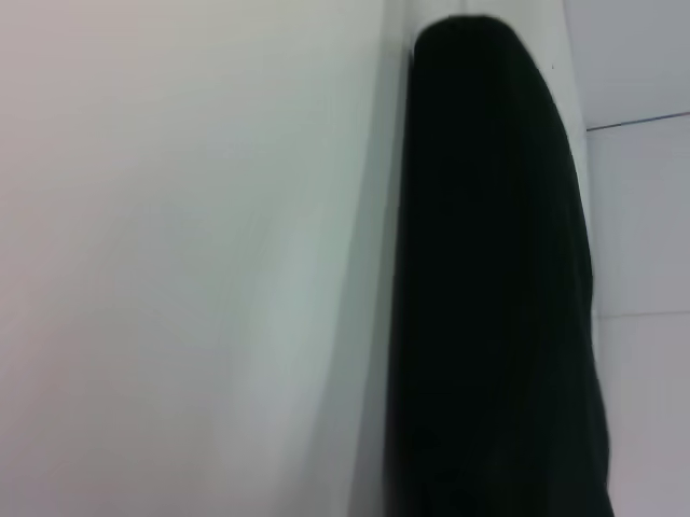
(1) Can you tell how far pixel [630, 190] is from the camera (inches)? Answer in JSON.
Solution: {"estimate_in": 43.4}
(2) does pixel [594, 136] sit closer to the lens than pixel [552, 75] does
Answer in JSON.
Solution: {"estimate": false}
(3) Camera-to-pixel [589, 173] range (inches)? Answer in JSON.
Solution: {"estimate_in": 45.4}
